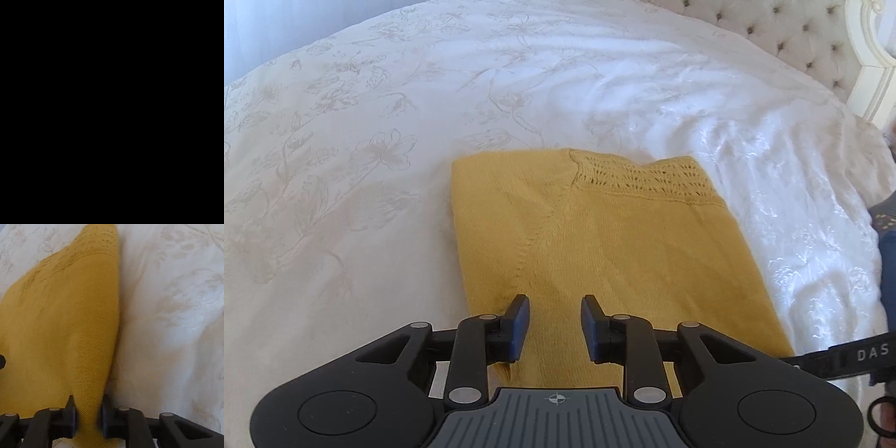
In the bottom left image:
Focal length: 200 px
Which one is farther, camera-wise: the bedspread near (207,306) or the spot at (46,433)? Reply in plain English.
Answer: Looks like the bedspread near (207,306).
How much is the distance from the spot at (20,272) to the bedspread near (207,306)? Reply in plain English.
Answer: Roughly 14.7 inches in a straight line.
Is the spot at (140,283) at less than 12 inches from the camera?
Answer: yep
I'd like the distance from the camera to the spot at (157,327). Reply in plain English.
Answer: Depth: 5.8 inches.
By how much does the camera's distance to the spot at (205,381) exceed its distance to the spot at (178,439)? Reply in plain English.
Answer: It's 2.0 inches farther away.
